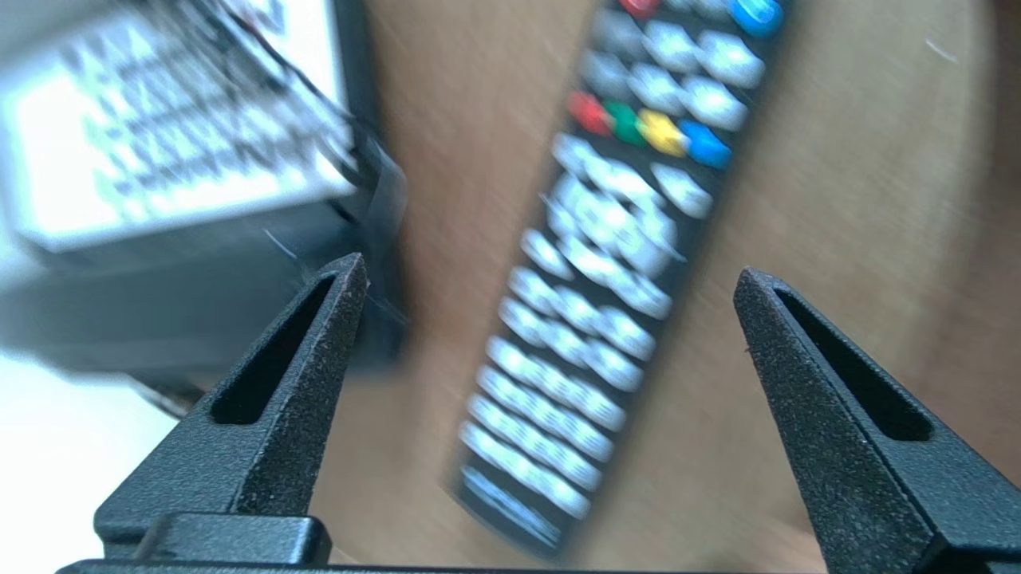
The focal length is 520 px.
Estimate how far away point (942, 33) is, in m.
0.125
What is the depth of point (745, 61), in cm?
13.6
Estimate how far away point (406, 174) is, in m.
0.208
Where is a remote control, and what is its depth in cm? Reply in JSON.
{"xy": [679, 57], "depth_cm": 14.2}
